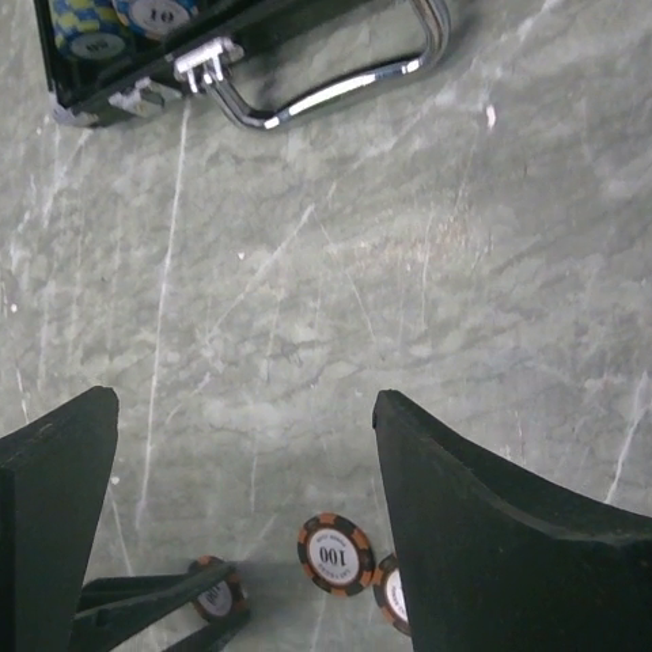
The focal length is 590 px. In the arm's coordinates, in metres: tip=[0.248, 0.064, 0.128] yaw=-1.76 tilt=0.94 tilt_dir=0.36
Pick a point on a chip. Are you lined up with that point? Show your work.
Chip: pixel (337, 557)
Spot straight below the gripper: (422, 341)
Gap right in the image ≈ -0.038 m
Gap up in the image ≈ -0.107 m
Image right, in the arm's axes = (cos(yaw), sin(yaw)) = (cos(-1.76), sin(-1.76)) = (-0.188, -0.982)
Image up, in the arm's axes = (-sin(yaw), cos(yaw)) = (0.982, -0.188)
Move = gap right × image right + gap up × image up = -0.038 × (-0.188, -0.982) + (-0.107) × (0.982, -0.188) = (-0.098, 0.057) m
New position = tip + move = (0.248, 0.064) + (-0.098, 0.057) = (0.150, 0.121) m
Length of the move = √((-0.098)² + 0.057²) = 0.113 m
Lined up (within 0.02 m)? 0.113 ≥ 0.02, so no
